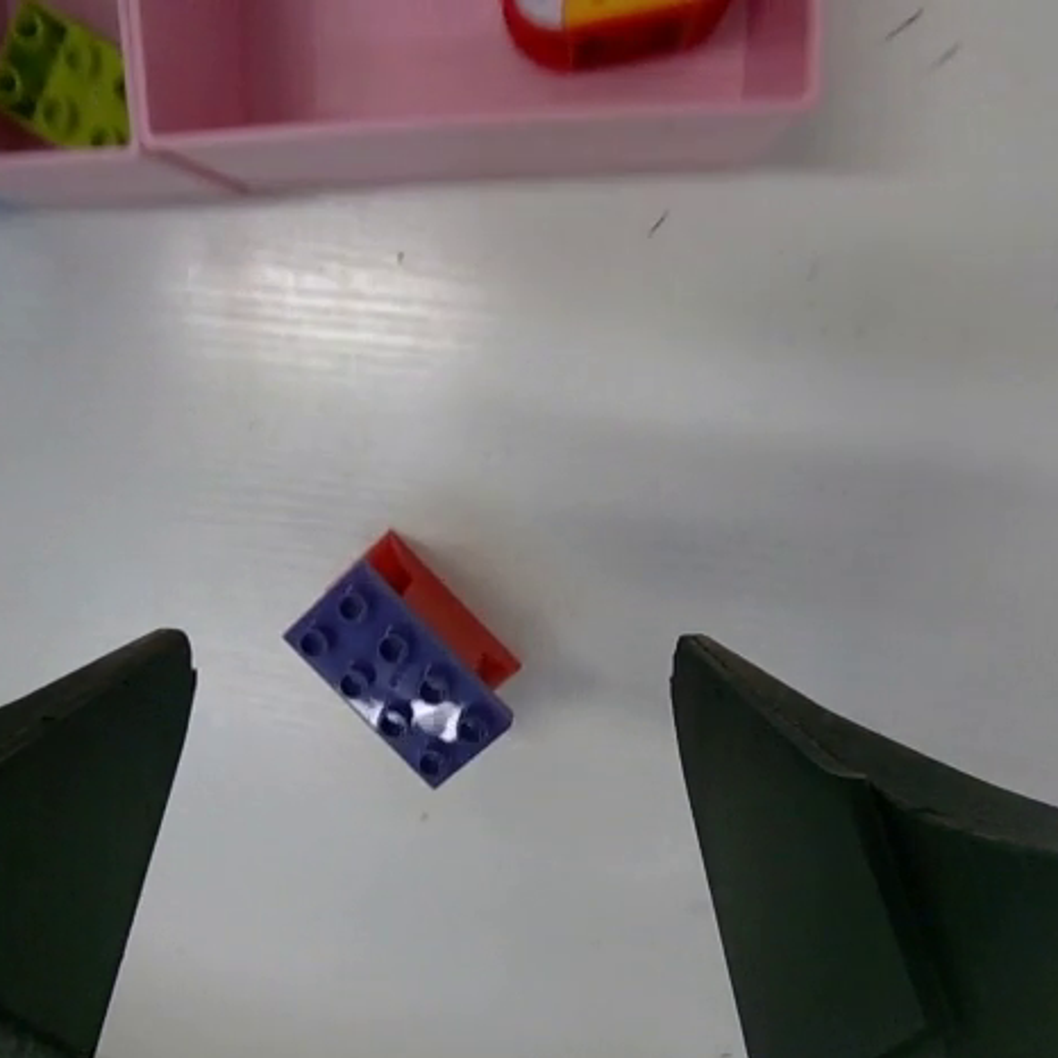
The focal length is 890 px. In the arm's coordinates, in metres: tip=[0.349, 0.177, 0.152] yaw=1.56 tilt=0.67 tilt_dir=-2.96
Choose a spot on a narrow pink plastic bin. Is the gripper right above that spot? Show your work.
Narrow pink plastic bin: at (278, 96)
Spot straight below the gripper: (513, 505)
Gap right in the image ≈ -0.070 m
Gap up in the image ≈ 0.121 m
Image right, in the arm's axes = (cos(yaw), sin(yaw)) = (cos(1.56), sin(1.56)) = (0.011, 1.000)
Image up, in the arm's axes = (-sin(yaw), cos(yaw)) = (-1.000, 0.011)
Move = gap right * image right + gap up * image up = -0.070 * (0.011, 1.000) + 0.121 * (-1.000, 0.011) = (-0.122, -0.069) m
Target = tip + move = (0.349, 0.177) + (-0.122, -0.069) = (0.227, 0.108) m
Length of the move = sqrt((-0.122)^2 + (-0.069)^2) = 0.140 m
Lined up (within 0.02 m)? 0.140 >= 0.02, so no
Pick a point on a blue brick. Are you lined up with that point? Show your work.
Blue brick: at (359, 636)
Spot straight below the gripper: (513, 505)
Gap right in the image ≈ -0.038 m
Gap up in the image ≈ -0.031 m
Image right, in the arm's axes = (cos(yaw), sin(yaw)) = (cos(1.56), sin(1.56)) = (0.011, 1.000)
Image up, in the arm's axes = (-sin(yaw), cos(yaw)) = (-1.000, 0.011)
Move = gap right * image right + gap up * image up = -0.038 * (0.011, 1.000) + (-0.031) * (-1.000, 0.011) = (0.031, -0.038) m
Target = tip + move = (0.349, 0.177) + (0.031, -0.038) = (0.380, 0.139) m
Length of the move = sqrt(0.031^2 + (-0.038)^2) = 0.049 m
Lined up (within 0.02 m)? 0.049 >= 0.02, so no
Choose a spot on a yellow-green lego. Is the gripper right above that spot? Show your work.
Yellow-green lego: at (57, 80)
Spot straight below the gripper: (513, 505)
Gap right in the image ≈ -0.128 m
Gap up in the image ≈ 0.123 m
Image right, in the arm's axes = (cos(yaw), sin(yaw)) = (cos(1.56), sin(1.56)) = (0.011, 1.000)
Image up, in the arm's axes = (-sin(yaw), cos(yaw)) = (-1.000, 0.011)
Move = gap right * image right + gap up * image up = -0.128 * (0.011, 1.000) + 0.123 * (-1.000, 0.011) = (-0.124, -0.127) m
Target = tip + move = (0.349, 0.177) + (-0.124, -0.127) = (0.225, 0.050) m
Length of the move = sqrt((-0.124)^2 + (-0.127)^2) = 0.177 m
Lined up (within 0.02 m)? 0.177 >= 0.02, so no
